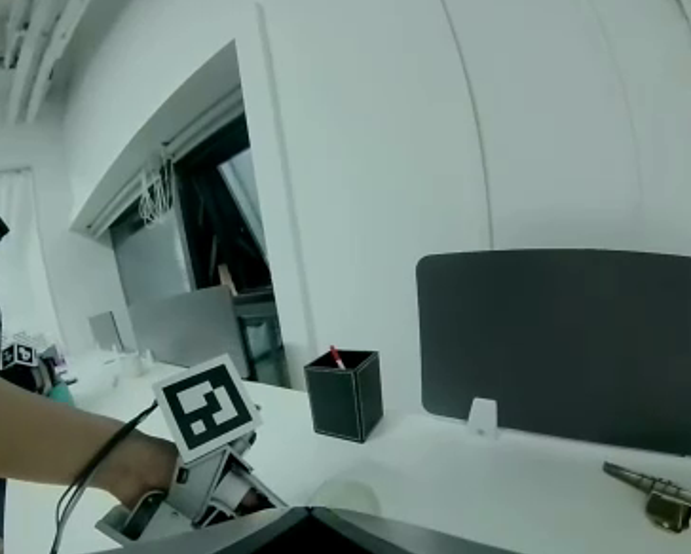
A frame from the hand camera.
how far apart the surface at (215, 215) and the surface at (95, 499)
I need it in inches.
That's roughly 51.0 in.
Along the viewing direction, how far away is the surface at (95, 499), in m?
Around 0.242 m.
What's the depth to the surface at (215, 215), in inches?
The camera is 53.1 in from the surface at (215, 215).
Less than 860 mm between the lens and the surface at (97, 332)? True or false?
False.
